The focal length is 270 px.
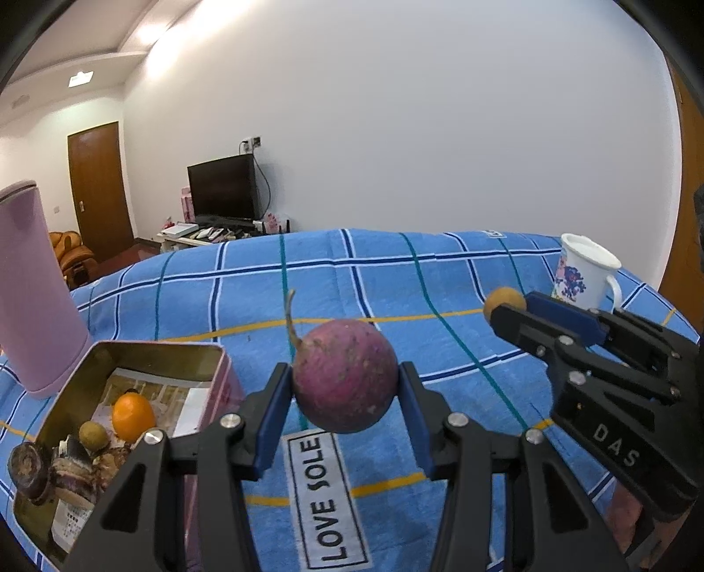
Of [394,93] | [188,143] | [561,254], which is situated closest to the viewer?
[561,254]

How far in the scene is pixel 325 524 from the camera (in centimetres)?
10.9

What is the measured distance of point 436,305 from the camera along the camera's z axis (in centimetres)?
29.4

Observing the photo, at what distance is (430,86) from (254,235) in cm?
126.4

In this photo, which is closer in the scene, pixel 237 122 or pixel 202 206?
pixel 237 122

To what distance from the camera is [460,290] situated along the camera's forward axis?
30.7 cm

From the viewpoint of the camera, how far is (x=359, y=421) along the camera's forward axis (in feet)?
0.32

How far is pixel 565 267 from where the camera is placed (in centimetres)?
25.5

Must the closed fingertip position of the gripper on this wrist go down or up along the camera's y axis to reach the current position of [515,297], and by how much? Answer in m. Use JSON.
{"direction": "up", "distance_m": 0.037}

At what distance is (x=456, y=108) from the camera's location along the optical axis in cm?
89.4

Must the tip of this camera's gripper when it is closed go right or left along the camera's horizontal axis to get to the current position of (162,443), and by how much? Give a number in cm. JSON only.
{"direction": "left", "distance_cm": 5.5}

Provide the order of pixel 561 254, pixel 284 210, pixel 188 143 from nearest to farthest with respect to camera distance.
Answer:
1. pixel 561 254
2. pixel 284 210
3. pixel 188 143

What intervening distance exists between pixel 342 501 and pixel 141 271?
1.126 ft

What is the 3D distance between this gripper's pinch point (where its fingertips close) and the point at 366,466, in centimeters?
6.9

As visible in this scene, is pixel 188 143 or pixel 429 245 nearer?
pixel 429 245

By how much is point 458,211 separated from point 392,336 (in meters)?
1.11

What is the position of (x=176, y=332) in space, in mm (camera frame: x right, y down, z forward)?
(-179, 34, 244)

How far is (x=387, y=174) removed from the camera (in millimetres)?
1214

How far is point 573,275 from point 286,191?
1.59m

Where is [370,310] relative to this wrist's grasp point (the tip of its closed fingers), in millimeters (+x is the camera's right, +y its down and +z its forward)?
(26, -25, 146)

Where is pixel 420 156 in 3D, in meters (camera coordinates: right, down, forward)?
(0.352, -0.678, 1.095)

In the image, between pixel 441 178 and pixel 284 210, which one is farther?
pixel 284 210

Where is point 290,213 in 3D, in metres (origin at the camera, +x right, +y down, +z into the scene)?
(-0.344, -0.550, 1.606)

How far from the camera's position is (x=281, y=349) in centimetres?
23.1

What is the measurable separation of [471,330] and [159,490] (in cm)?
27.8

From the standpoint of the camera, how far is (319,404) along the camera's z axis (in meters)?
0.10

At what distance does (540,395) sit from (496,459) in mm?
169
